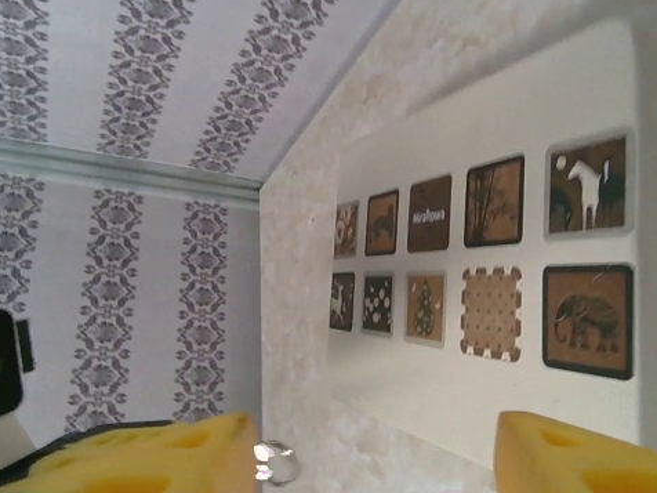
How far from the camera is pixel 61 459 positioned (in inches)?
7.85

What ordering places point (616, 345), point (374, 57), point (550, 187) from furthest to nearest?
point (374, 57) > point (550, 187) > point (616, 345)

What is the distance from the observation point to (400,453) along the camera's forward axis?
438 millimetres

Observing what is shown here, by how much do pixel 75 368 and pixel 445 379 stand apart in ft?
2.11

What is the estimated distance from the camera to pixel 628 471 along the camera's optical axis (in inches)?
2.70

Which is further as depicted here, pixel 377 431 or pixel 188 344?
pixel 188 344

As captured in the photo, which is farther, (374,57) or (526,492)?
(374,57)

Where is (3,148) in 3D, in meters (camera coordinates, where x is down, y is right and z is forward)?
(-0.139, -0.458, 0.798)

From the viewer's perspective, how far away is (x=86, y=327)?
0.78 metres

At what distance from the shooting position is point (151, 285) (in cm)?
83.6

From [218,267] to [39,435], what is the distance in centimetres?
32.8

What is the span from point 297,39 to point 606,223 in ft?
1.69

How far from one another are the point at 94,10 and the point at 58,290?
389 millimetres

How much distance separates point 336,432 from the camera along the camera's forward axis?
549 mm

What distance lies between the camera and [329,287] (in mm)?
600

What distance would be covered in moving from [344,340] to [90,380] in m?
0.53

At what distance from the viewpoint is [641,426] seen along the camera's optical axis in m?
0.17

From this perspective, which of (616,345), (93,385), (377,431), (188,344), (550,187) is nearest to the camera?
(616,345)

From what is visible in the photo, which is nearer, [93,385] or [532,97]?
[532,97]

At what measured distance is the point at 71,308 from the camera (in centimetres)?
78.1

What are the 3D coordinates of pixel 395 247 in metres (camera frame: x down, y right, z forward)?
(0.001, 0.039, 0.313)

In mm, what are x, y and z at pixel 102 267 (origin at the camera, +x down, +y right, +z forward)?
(30, -326, 817)

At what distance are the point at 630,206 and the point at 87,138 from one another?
786mm
